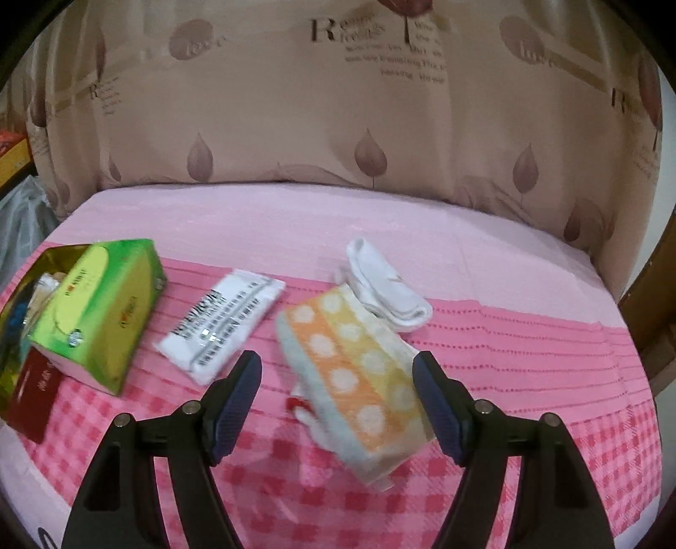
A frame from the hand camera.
- Of point <132, 213> and the white wipes packet @ <224, 321>, which one is farther from the camera?
= point <132, 213>
- Which is the more faraway one, the folded orange-and-yellow spotted towel @ <359, 380> or point <269, 237>?
= point <269, 237>
- How far are point <359, 255> and the folded orange-and-yellow spotted towel @ <359, 380> from each other (metres)?
= 0.104
- camera to the white sock @ <389, 287> distance pls
(in metres)
= 0.183
- Distance of point <498, 202> from the lens (metres)?
= 0.366
